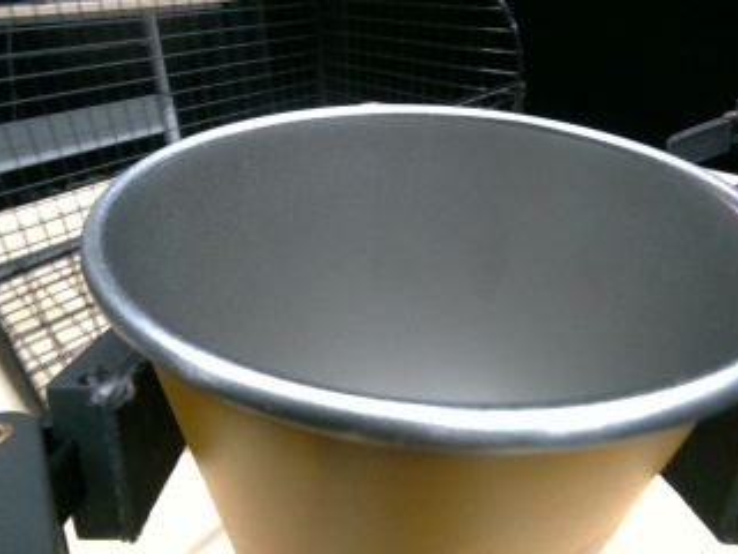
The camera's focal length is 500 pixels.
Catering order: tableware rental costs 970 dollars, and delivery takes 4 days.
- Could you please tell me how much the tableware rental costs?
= 970 dollars.
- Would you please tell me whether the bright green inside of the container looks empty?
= The inside is grey, not green, and no contents are visible.
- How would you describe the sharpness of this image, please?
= Somewhat soft and slightly grainy.
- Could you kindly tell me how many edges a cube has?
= A cube has 12 edges.
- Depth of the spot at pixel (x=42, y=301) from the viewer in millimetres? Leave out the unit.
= 297
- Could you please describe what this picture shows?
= A golden-yellow cup with a grey interior and a shiny metallic rim sits between black gripper fingers, with a dark wire mesh structure behind it.
